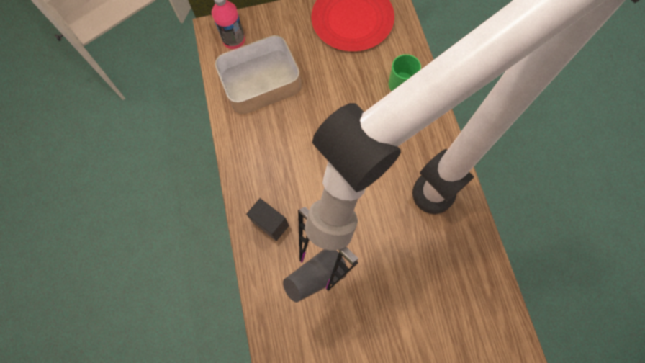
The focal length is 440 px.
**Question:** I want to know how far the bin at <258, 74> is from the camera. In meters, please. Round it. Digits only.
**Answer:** 1.3

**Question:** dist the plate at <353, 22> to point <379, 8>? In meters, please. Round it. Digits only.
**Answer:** 0.1

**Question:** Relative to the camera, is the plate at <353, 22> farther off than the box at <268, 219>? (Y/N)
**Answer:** Y

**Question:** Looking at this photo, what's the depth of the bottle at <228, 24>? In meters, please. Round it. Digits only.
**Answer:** 1.2

